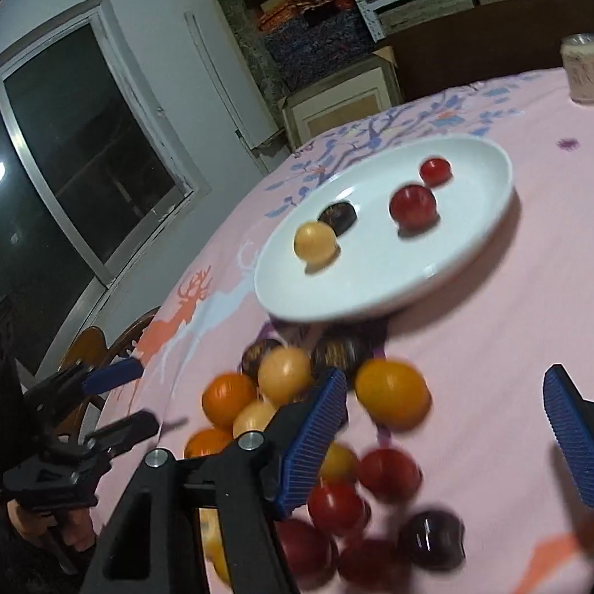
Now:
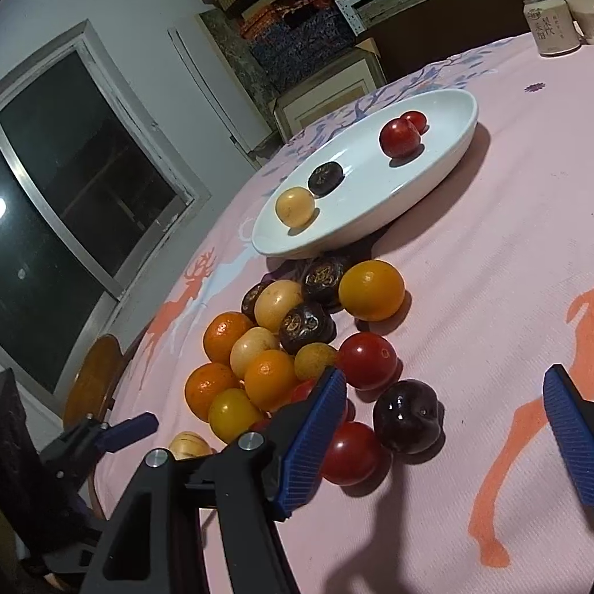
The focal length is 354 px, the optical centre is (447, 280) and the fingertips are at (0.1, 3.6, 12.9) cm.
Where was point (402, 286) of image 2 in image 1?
[425, 390]
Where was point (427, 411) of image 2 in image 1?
[451, 540]
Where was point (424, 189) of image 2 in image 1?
[448, 274]
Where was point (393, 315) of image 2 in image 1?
[416, 423]
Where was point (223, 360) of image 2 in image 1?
[225, 427]
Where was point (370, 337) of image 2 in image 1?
[394, 455]
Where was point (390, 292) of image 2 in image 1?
[414, 401]
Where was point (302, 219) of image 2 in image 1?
[320, 258]
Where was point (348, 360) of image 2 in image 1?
[370, 475]
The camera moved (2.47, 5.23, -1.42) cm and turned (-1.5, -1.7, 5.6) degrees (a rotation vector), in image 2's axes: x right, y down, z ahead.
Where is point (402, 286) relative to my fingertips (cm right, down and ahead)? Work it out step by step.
In image 1: (425, 390)
Lens distortion: small
Without the rotation = (425, 390) rotated by (1.5, 1.7, -5.6) degrees = (446, 381)
Disparity in y = 381 - 286 = 95 px
Pixels from centre = 381 - 280 = 101 px
Depth = (focal length * move down - pixels from centre * move ahead) / disparity = (354 * 5.23 - 101 * (-1.42)) / 95 = (1851.42 - (-143.42)) / 95 = 1994.84 / 95 = 21.0 cm
Right of the camera = (x - centre x) * depth / focal length = (402 - 447) * 21.0 / 354 = -2.7 cm
Down from the camera = (y - centre y) * depth / focal length = (286 - 280) * 21.0 / 354 = 0.4 cm
From the fingertips = (right, down, depth) - fingertips = (-2.7, 0.4, 21.0) - (0.1, 3.6, 12.9) = (-2.8, -3.2, 8.1) cm
If I closed now, would that point be between the fingertips? no
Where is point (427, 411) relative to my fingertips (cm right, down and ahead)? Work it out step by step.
In image 1: (451, 540)
Lens distortion: too large to triangulate
Estimated depth ~ 13.6 cm
Right of the camera ~ -0.8 cm
Down from the camera ~ 5.3 cm
From the fingertips = (right, down, depth) - fingertips = (-0.8, 5.3, 13.6) - (0.1, 3.6, 12.9) = (-0.9, 1.7, 0.7) cm
If I closed now, would that point be between the fingertips? maybe
